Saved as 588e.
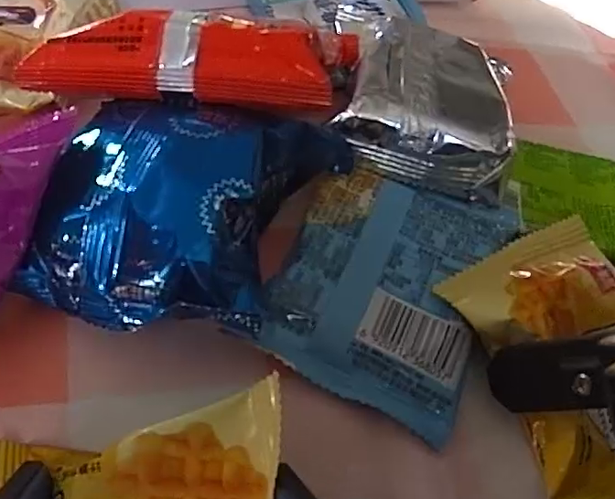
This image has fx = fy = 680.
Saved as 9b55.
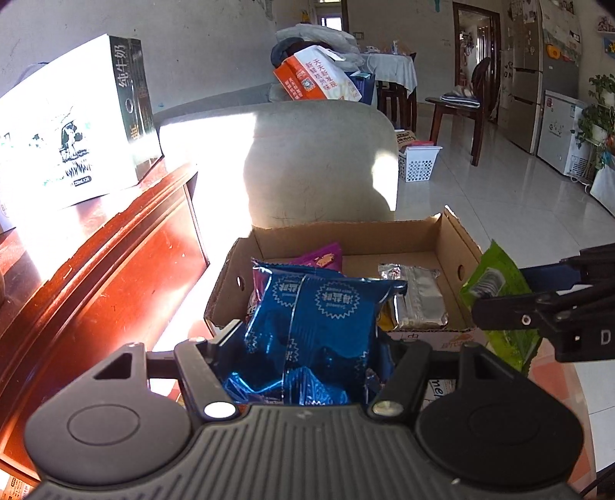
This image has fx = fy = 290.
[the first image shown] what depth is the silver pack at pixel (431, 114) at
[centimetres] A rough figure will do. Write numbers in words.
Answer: Twenty-two centimetres.
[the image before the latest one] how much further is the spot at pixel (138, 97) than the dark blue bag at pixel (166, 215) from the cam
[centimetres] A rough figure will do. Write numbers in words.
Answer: Three centimetres.
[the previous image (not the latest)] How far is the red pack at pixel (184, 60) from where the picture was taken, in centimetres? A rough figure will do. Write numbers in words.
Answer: Nineteen centimetres.
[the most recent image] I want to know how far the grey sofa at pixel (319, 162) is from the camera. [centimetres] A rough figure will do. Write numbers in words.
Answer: Thirty-six centimetres.
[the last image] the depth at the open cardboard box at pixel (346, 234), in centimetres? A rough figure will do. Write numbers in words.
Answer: Forty centimetres.
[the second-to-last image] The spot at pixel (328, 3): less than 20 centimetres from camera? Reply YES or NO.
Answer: NO.
